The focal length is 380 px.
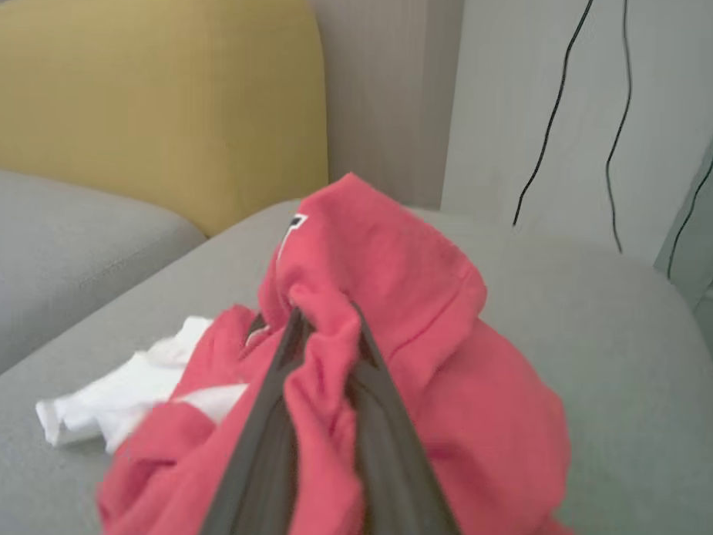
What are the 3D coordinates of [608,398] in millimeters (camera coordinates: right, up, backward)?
(169, -89, -260)

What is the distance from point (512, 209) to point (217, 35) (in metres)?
0.757

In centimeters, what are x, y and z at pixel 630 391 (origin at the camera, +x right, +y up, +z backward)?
(18.9, -8.6, -26.7)

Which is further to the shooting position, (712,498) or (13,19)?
(13,19)

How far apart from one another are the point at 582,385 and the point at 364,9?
0.664 metres

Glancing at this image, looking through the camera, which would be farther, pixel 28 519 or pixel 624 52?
pixel 624 52

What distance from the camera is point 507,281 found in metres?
0.374

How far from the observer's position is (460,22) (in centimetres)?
80.8

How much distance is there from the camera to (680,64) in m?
0.691

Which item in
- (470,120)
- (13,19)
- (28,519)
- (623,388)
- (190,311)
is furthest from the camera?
(470,120)

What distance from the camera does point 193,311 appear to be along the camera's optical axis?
31.3 cm

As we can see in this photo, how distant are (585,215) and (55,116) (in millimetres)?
1113

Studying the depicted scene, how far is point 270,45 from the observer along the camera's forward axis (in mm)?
579

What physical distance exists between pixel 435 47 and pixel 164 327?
0.682 metres

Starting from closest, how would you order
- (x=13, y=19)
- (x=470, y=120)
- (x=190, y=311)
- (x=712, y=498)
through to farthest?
(x=712, y=498), (x=190, y=311), (x=13, y=19), (x=470, y=120)

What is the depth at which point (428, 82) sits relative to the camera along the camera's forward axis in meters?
0.714

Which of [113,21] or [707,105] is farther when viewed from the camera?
[707,105]

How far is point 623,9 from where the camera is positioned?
0.695 m

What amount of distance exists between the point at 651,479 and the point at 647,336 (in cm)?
14.8

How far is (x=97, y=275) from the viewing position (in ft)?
1.454

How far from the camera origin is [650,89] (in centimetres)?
73.5

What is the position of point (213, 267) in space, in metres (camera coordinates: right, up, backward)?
(-0.149, 0.000, -0.384)

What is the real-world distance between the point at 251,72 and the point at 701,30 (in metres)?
0.747
